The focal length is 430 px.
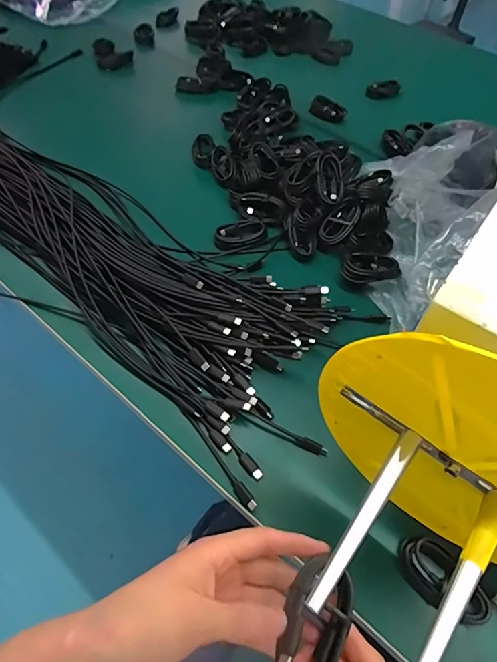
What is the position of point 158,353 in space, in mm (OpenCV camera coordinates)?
(-99, 25, 475)

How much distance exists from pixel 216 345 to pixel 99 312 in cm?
14.4

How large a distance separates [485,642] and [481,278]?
30.2 cm

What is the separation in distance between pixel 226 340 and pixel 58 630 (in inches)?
11.57

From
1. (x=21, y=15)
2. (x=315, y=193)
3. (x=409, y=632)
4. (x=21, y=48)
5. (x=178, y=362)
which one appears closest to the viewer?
(x=409, y=632)

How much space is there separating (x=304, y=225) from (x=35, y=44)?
2.435 feet

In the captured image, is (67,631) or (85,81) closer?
(67,631)

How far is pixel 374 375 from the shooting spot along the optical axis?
263 mm

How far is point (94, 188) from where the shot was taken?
654mm

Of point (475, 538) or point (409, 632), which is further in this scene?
point (409, 632)

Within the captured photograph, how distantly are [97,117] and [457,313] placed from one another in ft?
2.92

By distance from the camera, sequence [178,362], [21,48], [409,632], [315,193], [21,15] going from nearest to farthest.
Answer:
[409,632]
[178,362]
[315,193]
[21,48]
[21,15]

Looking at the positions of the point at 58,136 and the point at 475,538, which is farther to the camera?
the point at 58,136

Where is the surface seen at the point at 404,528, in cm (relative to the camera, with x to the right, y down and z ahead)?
(14.3, 18.0, 38.8)

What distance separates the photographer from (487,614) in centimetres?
34.8

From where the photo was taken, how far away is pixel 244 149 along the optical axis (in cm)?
67.8

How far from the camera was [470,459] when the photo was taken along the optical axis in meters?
0.25

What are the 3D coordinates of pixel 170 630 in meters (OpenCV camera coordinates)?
(-0.044, 0.169, 0.243)

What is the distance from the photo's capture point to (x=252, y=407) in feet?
1.46

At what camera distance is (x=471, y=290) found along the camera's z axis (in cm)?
25.3

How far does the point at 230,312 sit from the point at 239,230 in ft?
0.55

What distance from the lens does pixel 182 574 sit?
26.2cm

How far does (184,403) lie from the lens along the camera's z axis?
445 mm
